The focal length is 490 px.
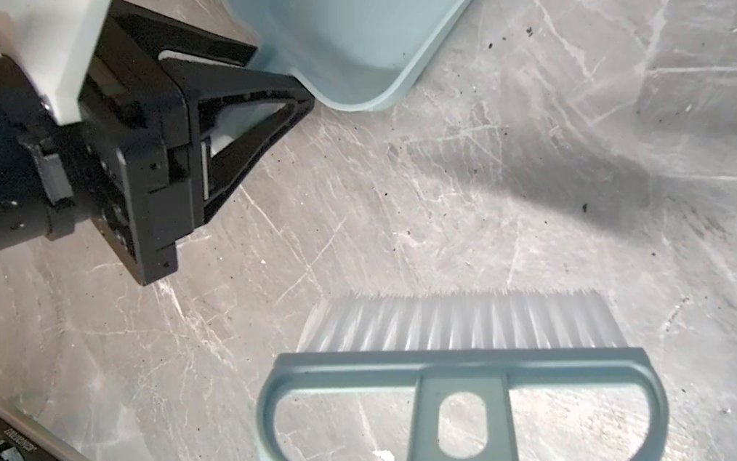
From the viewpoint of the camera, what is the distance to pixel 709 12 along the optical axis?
0.532 feet

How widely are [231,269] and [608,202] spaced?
23.3 centimetres

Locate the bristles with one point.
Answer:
[463, 317]

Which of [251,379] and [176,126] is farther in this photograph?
[251,379]

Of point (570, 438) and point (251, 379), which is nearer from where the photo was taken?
point (570, 438)

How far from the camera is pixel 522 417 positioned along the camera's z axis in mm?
226

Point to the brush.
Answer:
[463, 371]

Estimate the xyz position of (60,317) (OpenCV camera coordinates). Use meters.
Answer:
(-0.241, 0.065, 0.456)

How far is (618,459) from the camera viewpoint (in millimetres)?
201

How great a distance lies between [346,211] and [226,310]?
115mm

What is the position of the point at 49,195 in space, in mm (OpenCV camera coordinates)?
(-105, -11, 190)

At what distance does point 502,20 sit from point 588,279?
114mm

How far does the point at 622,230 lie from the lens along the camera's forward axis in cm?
18.9

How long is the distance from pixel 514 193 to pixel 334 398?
0.155 meters

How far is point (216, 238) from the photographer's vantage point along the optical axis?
13.24 inches

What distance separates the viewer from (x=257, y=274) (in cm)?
31.8

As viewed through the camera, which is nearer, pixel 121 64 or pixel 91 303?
pixel 121 64

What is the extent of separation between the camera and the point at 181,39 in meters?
0.227

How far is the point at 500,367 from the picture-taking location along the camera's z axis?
12.3 centimetres
